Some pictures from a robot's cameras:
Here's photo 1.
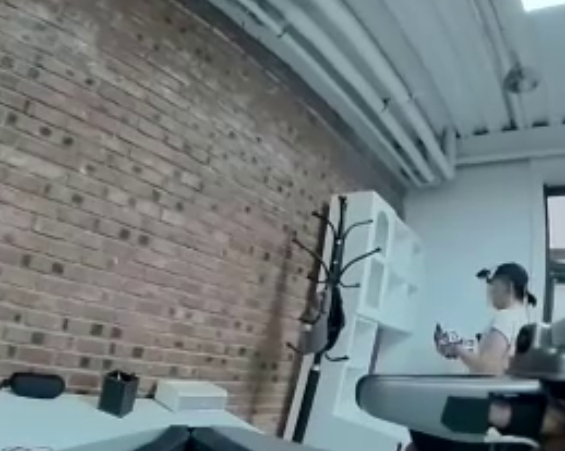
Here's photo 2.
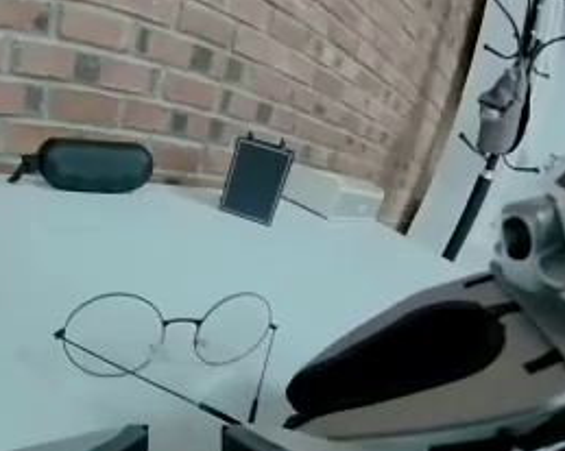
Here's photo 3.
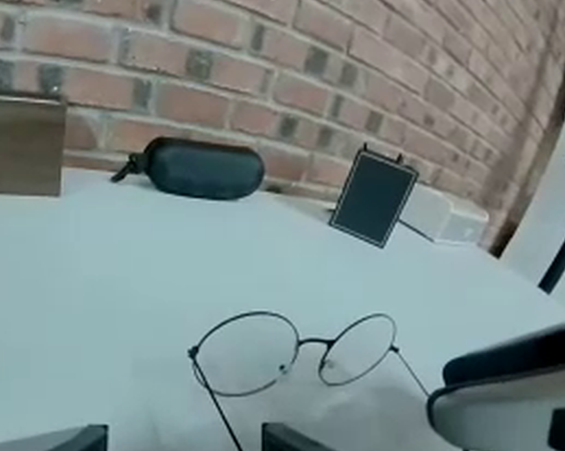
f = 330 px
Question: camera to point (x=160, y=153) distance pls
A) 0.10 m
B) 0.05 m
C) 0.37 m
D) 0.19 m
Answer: C)

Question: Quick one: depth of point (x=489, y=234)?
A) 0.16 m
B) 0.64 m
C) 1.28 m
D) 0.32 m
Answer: C)

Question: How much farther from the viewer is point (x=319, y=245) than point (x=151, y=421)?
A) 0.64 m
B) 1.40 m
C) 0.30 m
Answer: C)

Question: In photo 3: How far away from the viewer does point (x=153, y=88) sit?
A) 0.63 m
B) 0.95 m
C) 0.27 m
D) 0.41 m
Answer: D)

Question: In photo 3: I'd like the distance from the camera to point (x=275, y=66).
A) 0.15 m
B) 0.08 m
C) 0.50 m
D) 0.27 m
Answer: C)

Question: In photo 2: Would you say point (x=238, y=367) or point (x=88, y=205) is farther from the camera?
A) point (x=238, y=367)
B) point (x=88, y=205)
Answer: B)

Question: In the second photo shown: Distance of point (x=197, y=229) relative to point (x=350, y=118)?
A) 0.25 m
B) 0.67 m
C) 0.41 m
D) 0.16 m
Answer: B)

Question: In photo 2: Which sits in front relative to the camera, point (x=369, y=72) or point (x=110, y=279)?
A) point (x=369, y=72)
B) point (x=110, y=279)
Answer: B)

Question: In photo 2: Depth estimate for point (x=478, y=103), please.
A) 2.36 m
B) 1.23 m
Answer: B)

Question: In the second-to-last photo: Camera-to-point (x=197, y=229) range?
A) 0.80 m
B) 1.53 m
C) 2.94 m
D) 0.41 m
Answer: D)

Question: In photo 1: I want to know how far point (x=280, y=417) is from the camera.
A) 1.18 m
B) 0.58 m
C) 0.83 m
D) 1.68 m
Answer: D)

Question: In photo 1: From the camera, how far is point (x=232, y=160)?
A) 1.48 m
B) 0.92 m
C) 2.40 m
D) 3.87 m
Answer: A)

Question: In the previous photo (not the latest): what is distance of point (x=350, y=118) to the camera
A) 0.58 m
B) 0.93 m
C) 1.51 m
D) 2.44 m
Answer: B)

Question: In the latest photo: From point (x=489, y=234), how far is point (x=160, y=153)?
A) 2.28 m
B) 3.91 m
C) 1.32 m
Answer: C)

